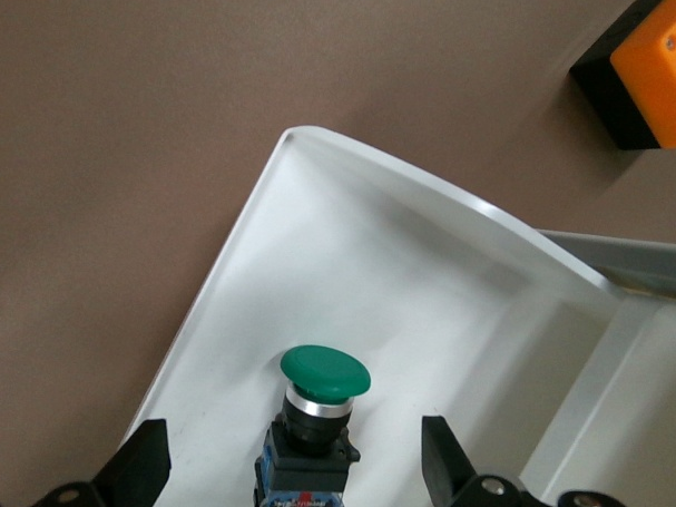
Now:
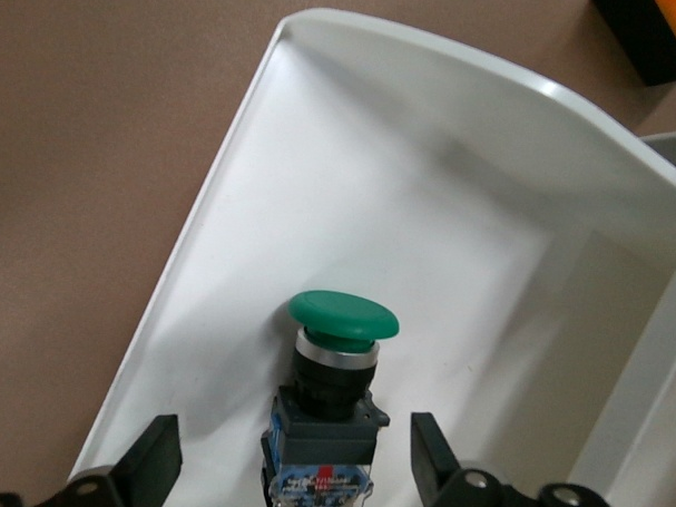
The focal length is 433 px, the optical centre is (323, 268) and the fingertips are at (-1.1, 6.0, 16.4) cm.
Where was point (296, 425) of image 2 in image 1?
[282, 459]
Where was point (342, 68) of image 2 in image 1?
[336, 168]
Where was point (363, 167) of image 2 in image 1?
[353, 246]
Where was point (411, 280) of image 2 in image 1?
[388, 336]
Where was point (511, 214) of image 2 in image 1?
[477, 281]
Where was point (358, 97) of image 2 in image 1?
[348, 188]
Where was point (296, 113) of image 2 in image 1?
[296, 200]
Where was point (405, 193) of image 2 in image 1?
[387, 266]
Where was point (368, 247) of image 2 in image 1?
[353, 309]
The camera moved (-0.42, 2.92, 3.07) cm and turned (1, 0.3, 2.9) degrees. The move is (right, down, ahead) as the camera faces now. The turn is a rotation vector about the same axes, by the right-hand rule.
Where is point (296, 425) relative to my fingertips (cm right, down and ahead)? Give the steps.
In image 1: (282, 459)
Lens distortion: small
With the camera's turn undone = (282, 459) rotated by (-1, -0.3, -2.9) degrees = (289, 470)
Disparity in y = 470 - 425 = 45 px
Pixels from centre = 470 - 268 = 202 px
Depth = (focal length * move down - pixels from centre * move ahead) / disparity = (433 * 2.92 - 202 * 3.07) / 45 = (1264.36 - 620.14) / 45 = 644.22 / 45 = 14.3 cm
Right of the camera = (x - centre x) * depth / focal length = (296 - 323) * 14.3 / 433 = -0.9 cm
Down from the camera = (y - centre y) * depth / focal length = (425 - 268) * 14.3 / 433 = 5.2 cm
Offset = (right, down, depth) - fingertips = (-0.9, 5.2, 14.3) - (-1.1, 6.0, 16.4) = (0.2, -0.8, -2.1) cm
Between the fingers? maybe
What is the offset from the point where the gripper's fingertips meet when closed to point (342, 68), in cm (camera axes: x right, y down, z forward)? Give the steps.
In image 1: (336, 168)
Lens distortion: small
With the camera's turn undone = (336, 168) rotated by (-1, -0.3, -2.9) degrees = (329, 175)
Disparity in y = 175 - 68 = 107 px
Pixels from centre = 175 - 268 = -93 px
Depth = (focal length * move down - pixels from centre * move ahead) / disparity = (433 * 2.92 - (-93) * 3.07) / 107 = (1264.36 - (-285.51)) / 107 = 1549.87 / 107 = 14.5 cm
Right of the camera = (x - centre x) * depth / focal length = (342 - 323) * 14.5 / 433 = 0.6 cm
Down from the camera = (y - centre y) * depth / focal length = (68 - 268) * 14.5 / 433 = -6.7 cm
Offset = (right, down, depth) - fingertips = (0.6, -6.7, 14.5) - (-1.1, 6.0, 16.4) = (1.7, -12.7, -1.9) cm
Between the fingers? no
